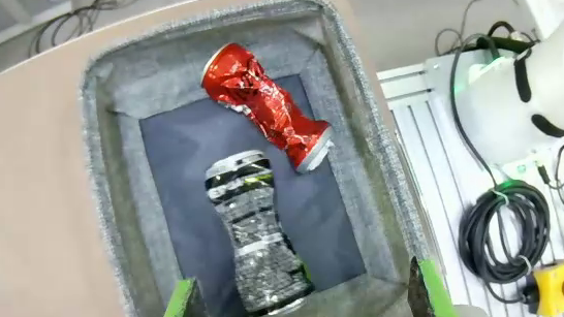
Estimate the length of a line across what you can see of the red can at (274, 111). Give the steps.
Real size: about 12.7 cm
Opposite edges: (210, 59), (325, 153)
Size in the image = sqrt((325 - 210)^2 + (153 - 59)^2) = 149 px
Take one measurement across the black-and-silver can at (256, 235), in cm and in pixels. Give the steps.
Real size: about 12.3 cm
Opposite edges: (230, 156), (281, 307)
Size in the image = sqrt((281 - 230)^2 + (307 - 156)^2) = 159 px
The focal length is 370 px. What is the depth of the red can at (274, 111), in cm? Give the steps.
Depth = focal length * real size / size in the image = 370 * 12.7 / 149 = 31.5 cm
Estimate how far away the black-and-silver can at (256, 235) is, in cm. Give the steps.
Depth = focal length * real size / size in the image = 370 * 12.3 / 159 = 28.6 cm
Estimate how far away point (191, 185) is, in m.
0.333
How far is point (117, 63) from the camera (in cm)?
28.5
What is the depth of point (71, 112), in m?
0.337
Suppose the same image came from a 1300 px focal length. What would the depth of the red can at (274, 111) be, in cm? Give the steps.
Depth = focal length * real size / size in the image = 1300 * 12.7 / 149 = 110.8 cm
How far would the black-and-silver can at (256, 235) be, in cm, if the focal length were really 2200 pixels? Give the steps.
Depth = focal length * real size / size in the image = 2200 * 12.3 / 159 = 170.2 cm
